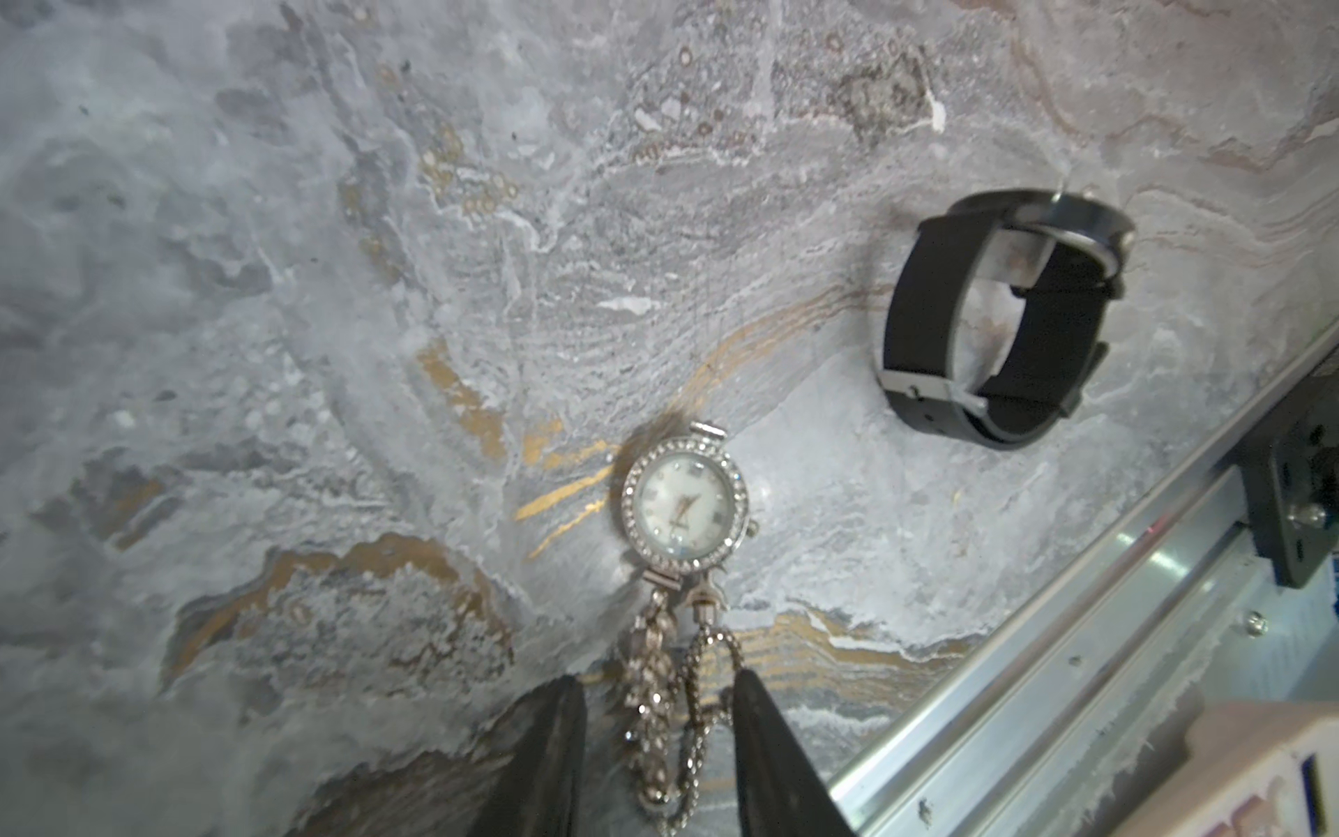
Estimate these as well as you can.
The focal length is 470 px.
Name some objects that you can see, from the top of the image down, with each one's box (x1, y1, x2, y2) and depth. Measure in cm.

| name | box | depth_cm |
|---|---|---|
| black strap watch | [879, 190, 1135, 449] | 10.0 |
| silver bracelet watch | [620, 422, 756, 835] | 9.5 |

